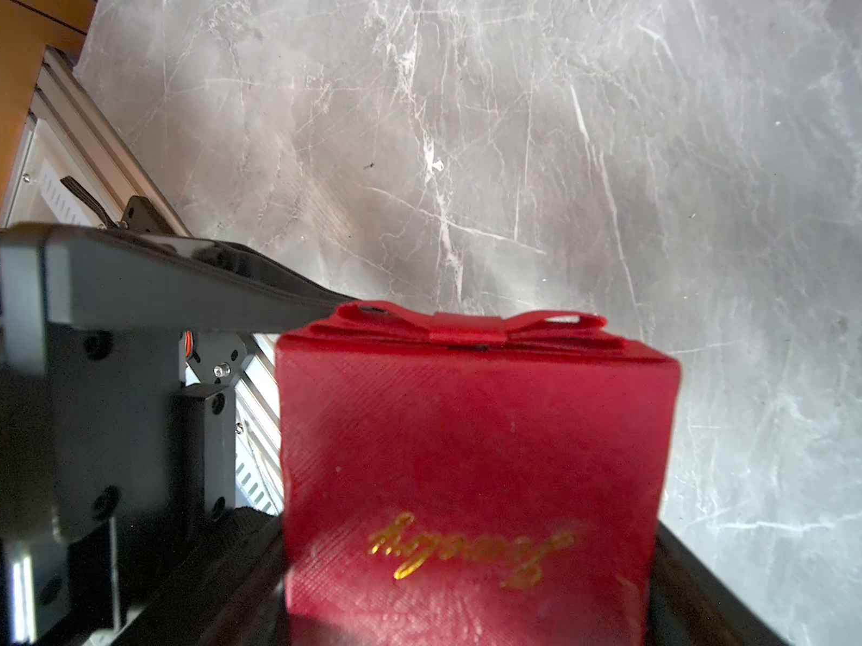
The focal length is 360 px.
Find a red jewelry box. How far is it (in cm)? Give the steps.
Location: (477, 436)
Opposite edges: (283, 474), (664, 474)
Span in pixels = 664 - 283 = 381 px
Actual span: about 7.9 cm
Depth = focal length * actual span / span in pixels = 360 * 7.9 / 381 = 7.5 cm
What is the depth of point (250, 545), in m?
0.078
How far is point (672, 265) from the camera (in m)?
0.199
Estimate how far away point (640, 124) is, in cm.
19.9
